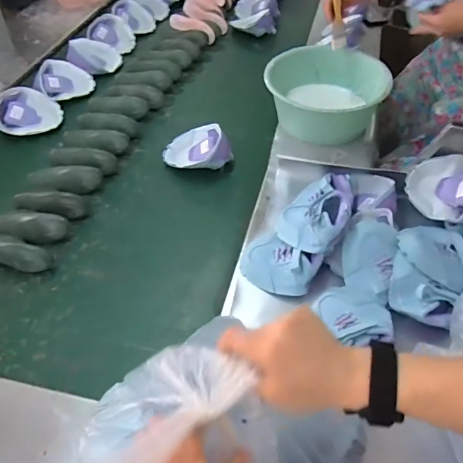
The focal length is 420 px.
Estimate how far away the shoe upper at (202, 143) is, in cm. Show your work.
Edges: (163, 161), (229, 142)
Actual size: about 16.6 cm
Size in pixels = sqrt((229 - 163)^2 + (161 - 142)^2) = 69 px
Distance = focal length * actual size / size in pixels = 420 * 16.6 / 69 = 101.0 cm
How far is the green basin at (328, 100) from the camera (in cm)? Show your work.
Edges: (263, 82), (392, 82)
Actual size: about 33.7 cm
Size in pixels = 392 - 263 = 129 px
Distance = focal length * actual size / size in pixels = 420 * 33.7 / 129 = 109.7 cm
